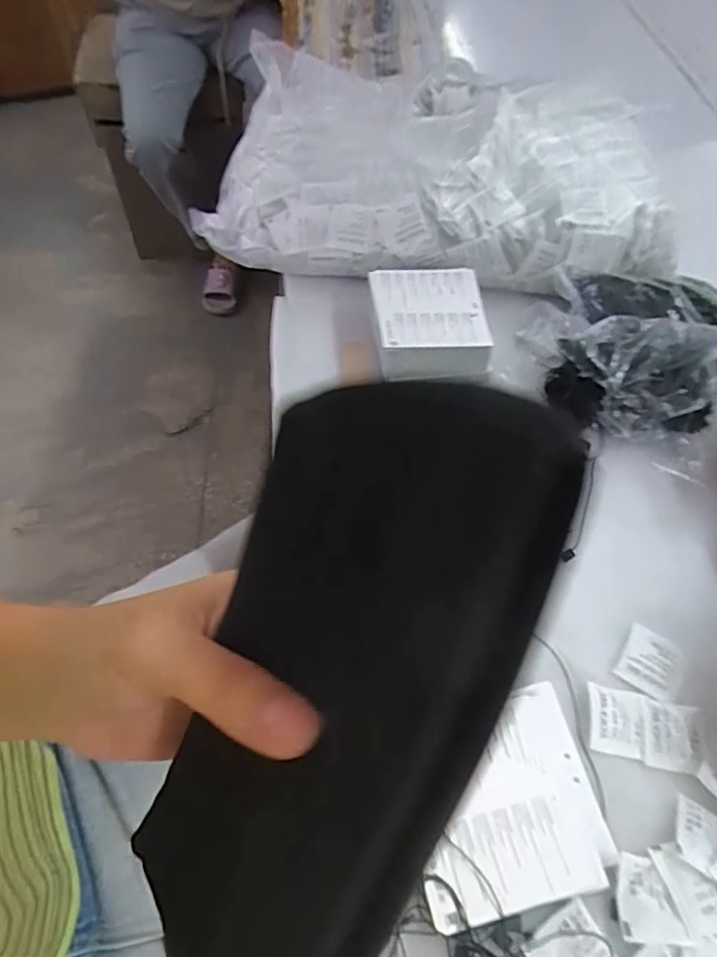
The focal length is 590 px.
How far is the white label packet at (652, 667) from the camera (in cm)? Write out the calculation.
Opposite edges: (621, 650), (682, 680)
Actual size ~ 4.4 cm
Apparent size = sqrt((682 - 621)**2 + (680 - 650)**2) = 68 px
Distance = focal length * actual size / apparent size = 590 * 4.4 / 68 = 38.2 cm
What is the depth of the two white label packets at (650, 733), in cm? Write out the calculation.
Opposite edges: (589, 715), (699, 745)
Actual size ~ 6.9 cm
Apparent size = sqrt((699 - 589)**2 + (745 - 715)**2) = 114 px
Distance = focal length * actual size / apparent size = 590 * 6.9 / 114 = 35.7 cm
